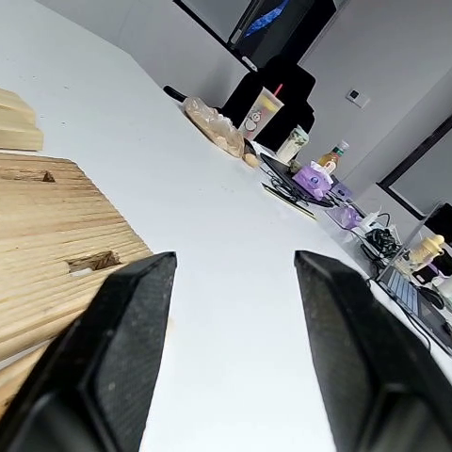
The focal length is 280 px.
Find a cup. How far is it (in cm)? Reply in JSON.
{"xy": [266, 105], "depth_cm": 84.9}
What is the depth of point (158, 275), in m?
0.085
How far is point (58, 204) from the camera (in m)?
0.184
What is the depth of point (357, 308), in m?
0.066
